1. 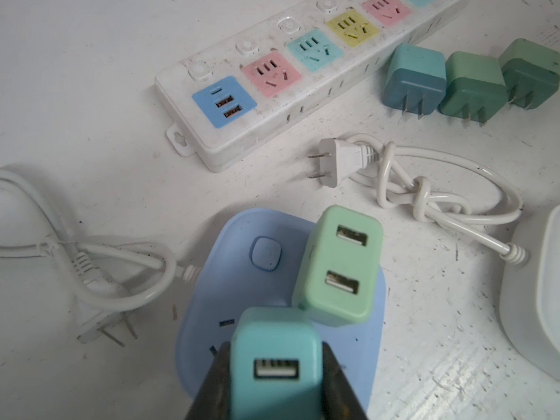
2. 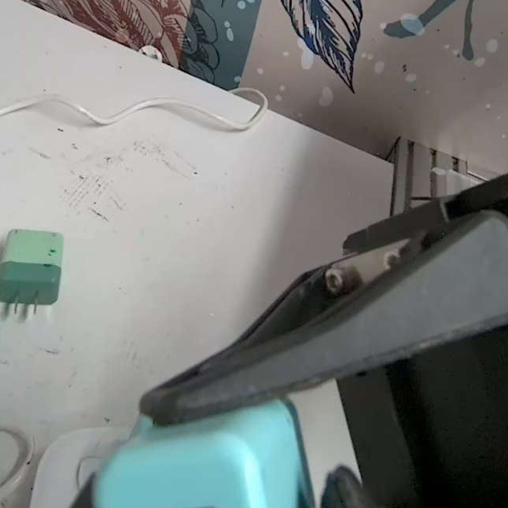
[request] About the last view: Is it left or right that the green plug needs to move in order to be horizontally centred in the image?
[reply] Right.
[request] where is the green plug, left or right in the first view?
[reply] Right.
